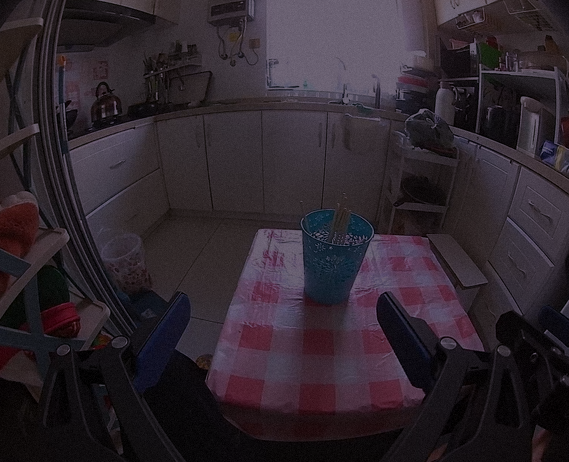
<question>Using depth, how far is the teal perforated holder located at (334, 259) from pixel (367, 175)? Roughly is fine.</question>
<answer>The teal perforated holder located at (334, 259) and pixel (367, 175) are 43 inches apart.</answer>
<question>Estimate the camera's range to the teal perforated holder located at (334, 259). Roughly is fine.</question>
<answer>From the lens, the teal perforated holder located at (334, 259) is about 15 inches away.</answer>
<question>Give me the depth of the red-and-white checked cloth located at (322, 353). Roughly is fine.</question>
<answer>The image puts the red-and-white checked cloth located at (322, 353) at a depth of 14 inches.</answer>
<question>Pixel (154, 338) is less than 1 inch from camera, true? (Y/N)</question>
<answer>N</answer>
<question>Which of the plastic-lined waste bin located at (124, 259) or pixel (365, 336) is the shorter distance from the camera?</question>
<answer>In this photo, of the plastic-lined waste bin located at (124, 259) and pixel (365, 336), the one closer to the camera is pixel (365, 336).</answer>
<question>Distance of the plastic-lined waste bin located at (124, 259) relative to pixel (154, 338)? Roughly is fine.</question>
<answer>The actual distance between pixel (154, 338) and the plastic-lined waste bin located at (124, 259) is close to 39 inches.</answer>
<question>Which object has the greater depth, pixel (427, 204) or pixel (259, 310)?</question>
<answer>Of pixel (427, 204) and pixel (259, 310), the more remote from the camera is pixel (427, 204).</answer>
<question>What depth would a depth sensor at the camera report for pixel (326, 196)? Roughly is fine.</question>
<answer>In camera coordinates, pixel (326, 196) has a depth of 56 inches.</answer>
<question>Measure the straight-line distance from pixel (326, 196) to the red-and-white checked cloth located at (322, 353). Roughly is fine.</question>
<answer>Pixel (326, 196) and the red-and-white checked cloth located at (322, 353) sit about 46 inches from each other.</answer>
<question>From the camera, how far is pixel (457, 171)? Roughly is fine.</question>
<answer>Relative to the camera, pixel (457, 171) sits at a depth of 38 inches.</answer>
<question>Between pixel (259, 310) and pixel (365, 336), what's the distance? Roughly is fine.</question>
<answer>From pixel (259, 310) to pixel (365, 336) it is 8 inches.</answer>
